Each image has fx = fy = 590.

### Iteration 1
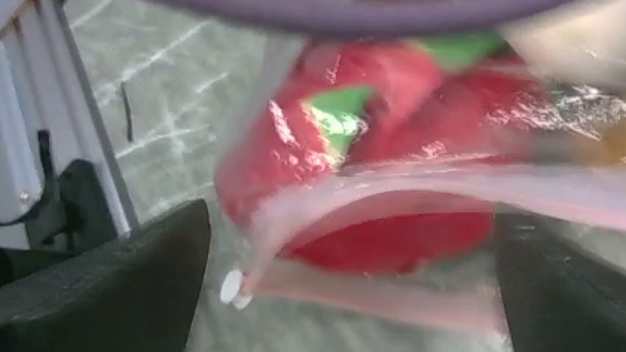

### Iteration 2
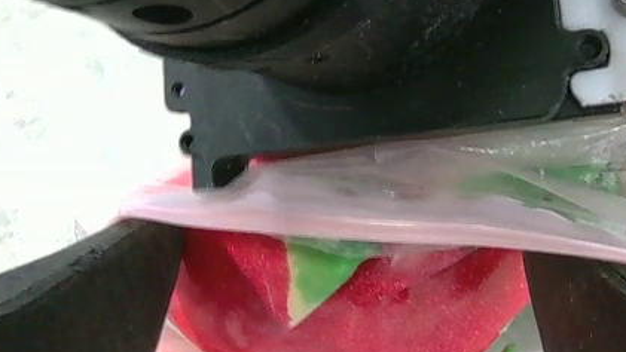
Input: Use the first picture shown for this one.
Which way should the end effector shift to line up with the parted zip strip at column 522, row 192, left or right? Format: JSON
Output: {"answer": "right"}
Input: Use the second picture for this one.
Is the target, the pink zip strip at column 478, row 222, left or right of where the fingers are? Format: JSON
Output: {"answer": "right"}
